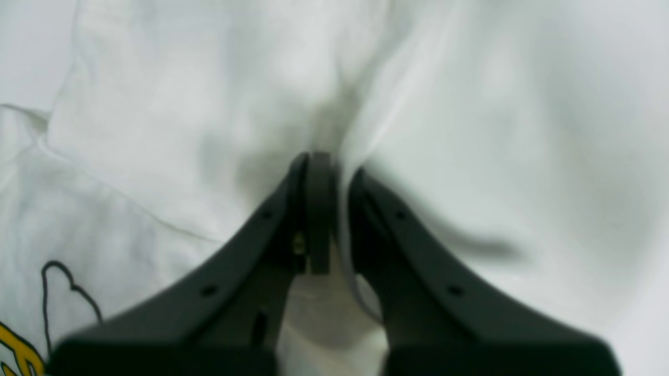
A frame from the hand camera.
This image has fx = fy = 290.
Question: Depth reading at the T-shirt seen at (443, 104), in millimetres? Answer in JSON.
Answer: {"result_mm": 118}

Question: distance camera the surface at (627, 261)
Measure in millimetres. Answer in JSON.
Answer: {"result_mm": 109}

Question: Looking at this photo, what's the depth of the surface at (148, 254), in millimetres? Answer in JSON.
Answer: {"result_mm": 143}

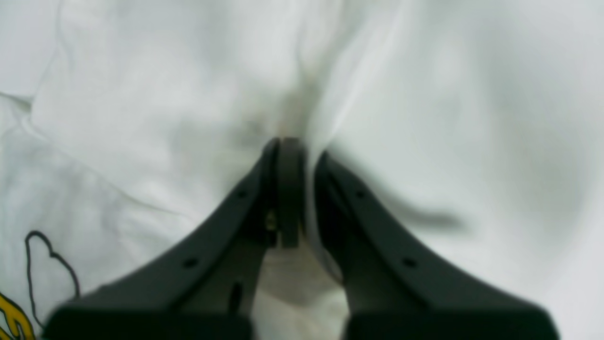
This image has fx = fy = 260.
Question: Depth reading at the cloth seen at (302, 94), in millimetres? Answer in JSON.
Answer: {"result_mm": 119}

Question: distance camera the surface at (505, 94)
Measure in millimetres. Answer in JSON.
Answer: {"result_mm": 111}

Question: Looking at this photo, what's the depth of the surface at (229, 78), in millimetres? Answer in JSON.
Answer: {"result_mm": 125}

